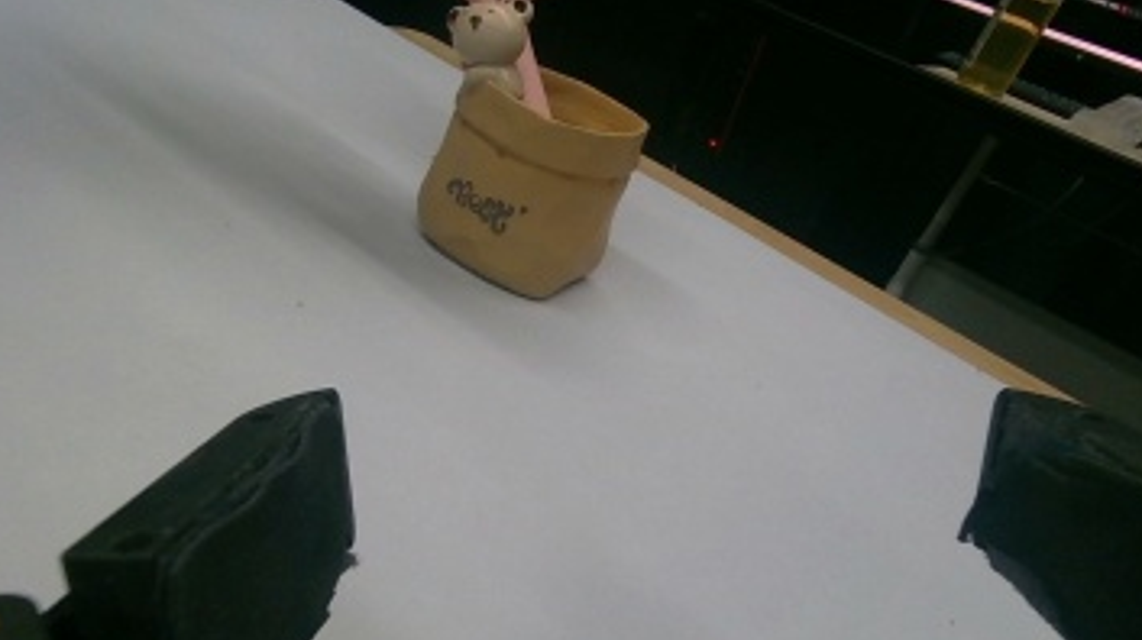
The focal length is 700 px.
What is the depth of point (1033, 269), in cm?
150.5
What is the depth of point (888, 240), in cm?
162.6
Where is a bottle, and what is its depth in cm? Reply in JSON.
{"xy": [1010, 40], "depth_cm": 107.3}
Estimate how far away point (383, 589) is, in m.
0.168
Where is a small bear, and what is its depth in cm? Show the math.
Position in the image: (486, 24)
Opposite edges: (455, 41), (522, 48)
Size in pixels = √((522 − 455)² + (48 − 41)²) = 67 px
Physical size ≈ 2.5 cm
Depth = focal length × physical size / size in pixels = 700 × 2.5 / 67 = 26.1 cm
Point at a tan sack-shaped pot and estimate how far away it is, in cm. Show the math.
Position in the image: (525, 179)
Opposite edges: (445, 144), (609, 213)
Size in pixels = √((609 − 445)² + (213 − 144)²) = 178 px
Physical size ≈ 7.2 cm
Depth = focal length × physical size / size in pixels = 700 × 7.2 / 178 = 28.3 cm
